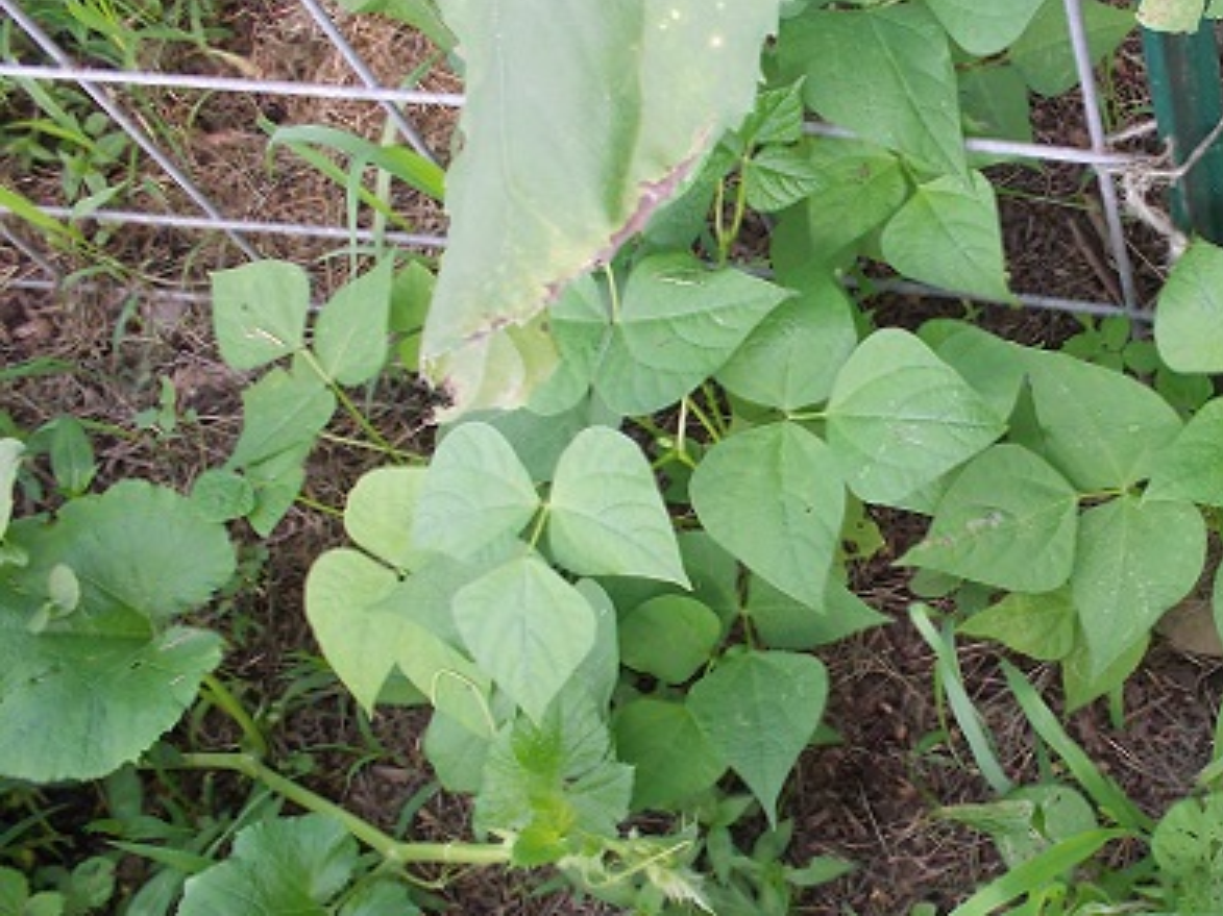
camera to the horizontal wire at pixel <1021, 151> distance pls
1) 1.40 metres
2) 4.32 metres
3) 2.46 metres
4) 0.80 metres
1) 1.40 metres
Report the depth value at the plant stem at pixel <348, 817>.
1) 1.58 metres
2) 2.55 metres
1) 1.58 metres
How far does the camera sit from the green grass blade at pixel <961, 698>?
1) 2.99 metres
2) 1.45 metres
2) 1.45 metres
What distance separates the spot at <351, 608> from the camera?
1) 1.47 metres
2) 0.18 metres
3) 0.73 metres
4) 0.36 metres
1) 1.47 metres
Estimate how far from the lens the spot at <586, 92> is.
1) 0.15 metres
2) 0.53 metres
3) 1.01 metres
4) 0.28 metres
3) 1.01 metres
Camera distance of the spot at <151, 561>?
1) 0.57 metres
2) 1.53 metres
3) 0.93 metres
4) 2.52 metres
2) 1.53 metres
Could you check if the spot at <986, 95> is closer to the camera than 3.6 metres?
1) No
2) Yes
2) Yes
